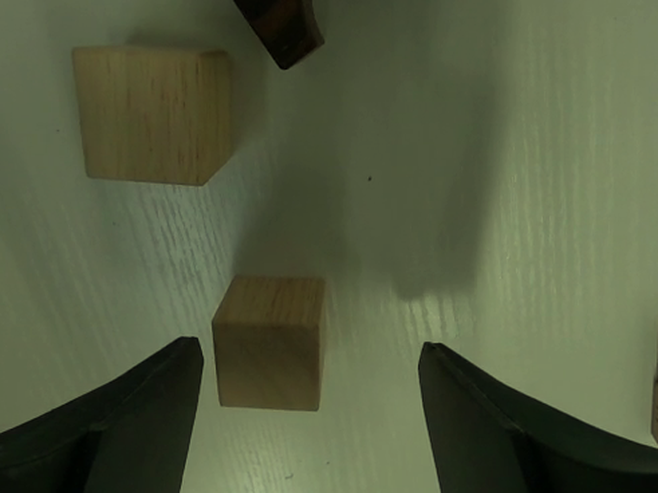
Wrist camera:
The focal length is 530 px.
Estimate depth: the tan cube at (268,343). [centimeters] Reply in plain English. The depth is 14.2 centimetres.
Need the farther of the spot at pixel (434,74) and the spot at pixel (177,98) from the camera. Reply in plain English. The spot at pixel (434,74) is the farther one.
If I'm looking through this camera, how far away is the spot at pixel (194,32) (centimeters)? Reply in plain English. The camera is 14.0 centimetres from the spot at pixel (194,32).
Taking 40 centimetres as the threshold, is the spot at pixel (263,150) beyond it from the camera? no
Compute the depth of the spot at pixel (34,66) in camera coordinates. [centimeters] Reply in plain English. Roughly 14.5 centimetres from the viewpoint.
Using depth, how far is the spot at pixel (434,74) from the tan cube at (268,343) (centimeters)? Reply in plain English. Roughly 8.4 centimetres.
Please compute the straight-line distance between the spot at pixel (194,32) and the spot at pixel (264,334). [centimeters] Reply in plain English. Around 8.1 centimetres.
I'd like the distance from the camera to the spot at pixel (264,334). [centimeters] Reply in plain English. 14.2 centimetres.
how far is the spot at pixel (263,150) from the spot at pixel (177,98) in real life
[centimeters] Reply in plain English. Estimated: 3.6 centimetres.
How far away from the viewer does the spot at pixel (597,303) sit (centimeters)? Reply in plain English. That's 16.4 centimetres.
